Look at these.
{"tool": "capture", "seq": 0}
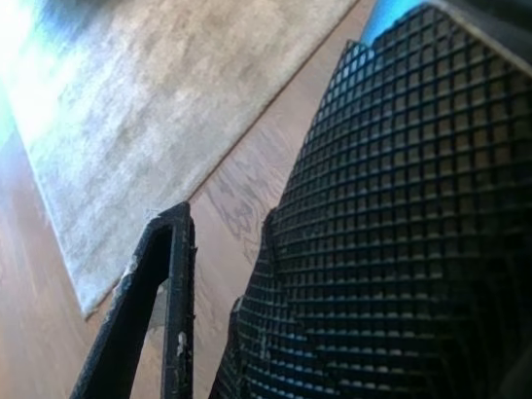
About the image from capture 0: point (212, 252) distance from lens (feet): 5.6
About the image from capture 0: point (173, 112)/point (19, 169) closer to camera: point (173, 112)
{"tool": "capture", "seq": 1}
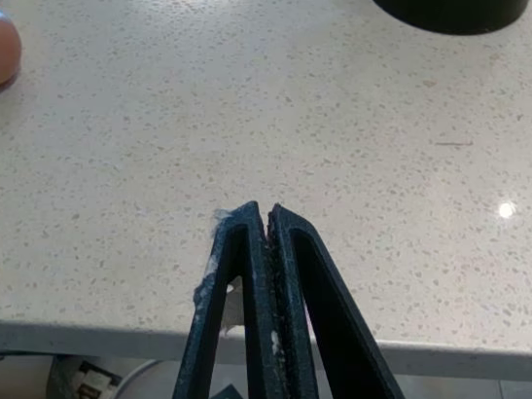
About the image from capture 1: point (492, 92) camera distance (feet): 1.6
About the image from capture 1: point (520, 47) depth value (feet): 1.7
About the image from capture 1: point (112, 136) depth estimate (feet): 1.4
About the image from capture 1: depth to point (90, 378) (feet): 4.1
